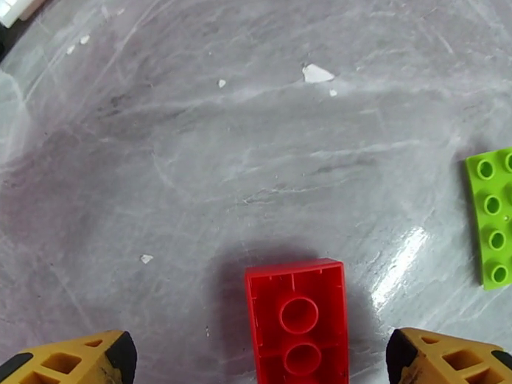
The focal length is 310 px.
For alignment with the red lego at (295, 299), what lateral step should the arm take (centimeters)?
0.8 cm right
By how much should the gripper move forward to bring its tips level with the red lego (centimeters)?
0.9 cm
